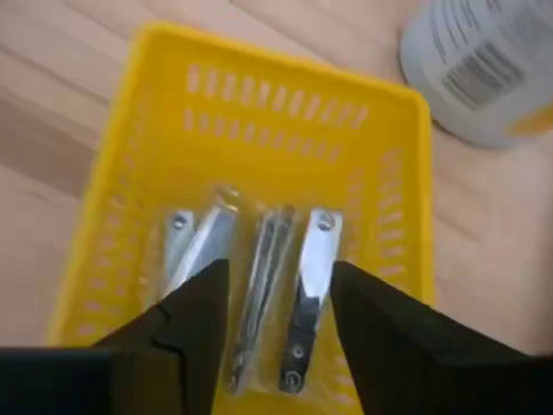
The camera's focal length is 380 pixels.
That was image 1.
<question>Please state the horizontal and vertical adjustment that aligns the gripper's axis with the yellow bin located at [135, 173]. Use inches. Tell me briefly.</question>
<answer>Roughly 2.1 inches left and 0.8 inches up.</answer>
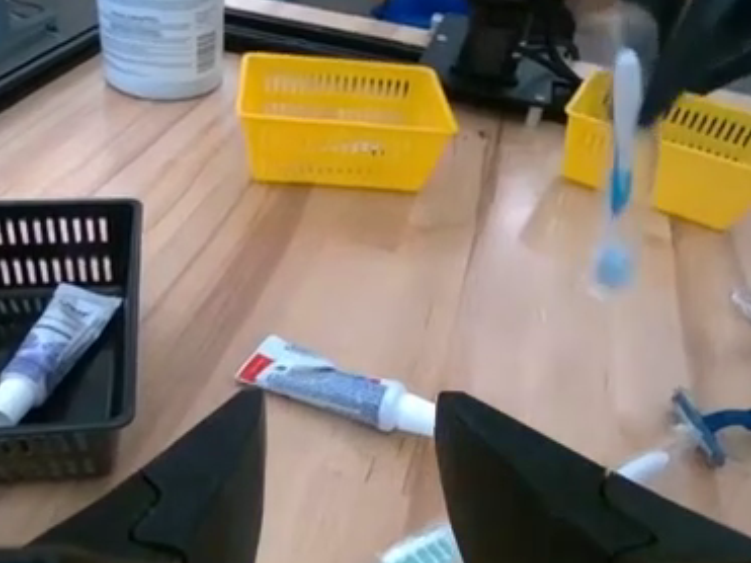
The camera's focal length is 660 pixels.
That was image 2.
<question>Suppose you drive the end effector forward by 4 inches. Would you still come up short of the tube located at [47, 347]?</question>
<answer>Yes.</answer>
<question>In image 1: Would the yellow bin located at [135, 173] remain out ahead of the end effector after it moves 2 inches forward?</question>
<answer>No.</answer>
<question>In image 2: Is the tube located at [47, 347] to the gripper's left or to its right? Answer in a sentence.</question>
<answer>Pretty sure it's left.</answer>
